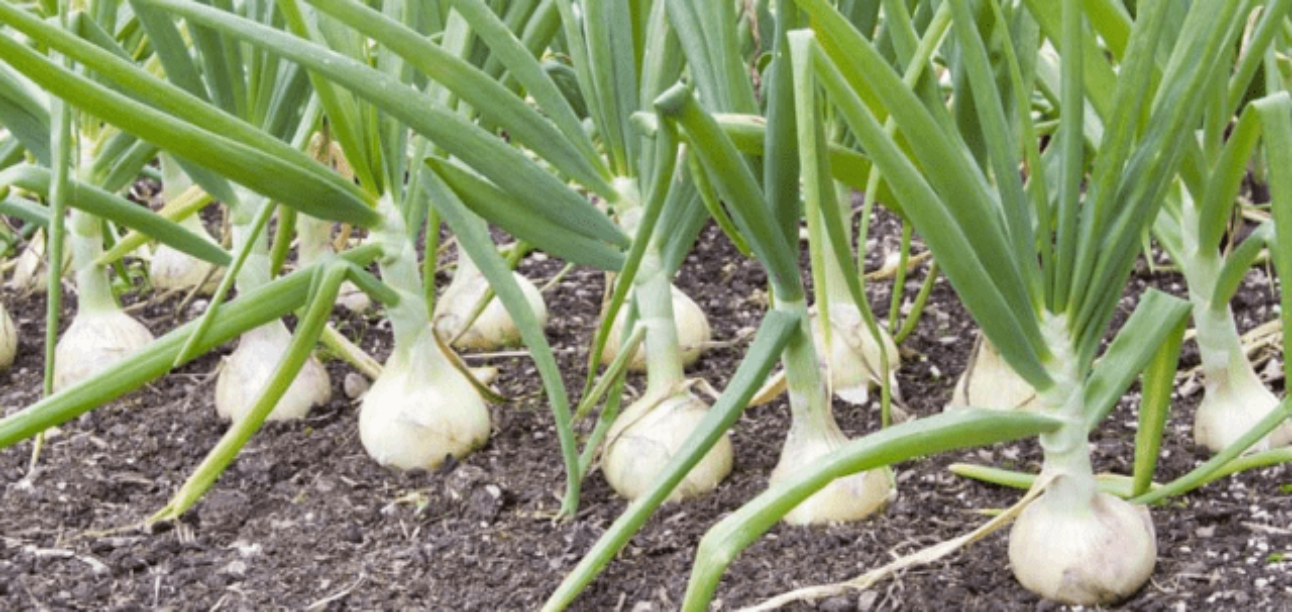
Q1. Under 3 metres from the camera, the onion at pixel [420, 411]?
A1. Yep

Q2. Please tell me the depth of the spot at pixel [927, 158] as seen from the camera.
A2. 1.30 metres

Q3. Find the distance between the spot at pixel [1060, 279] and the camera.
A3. 1.36 metres

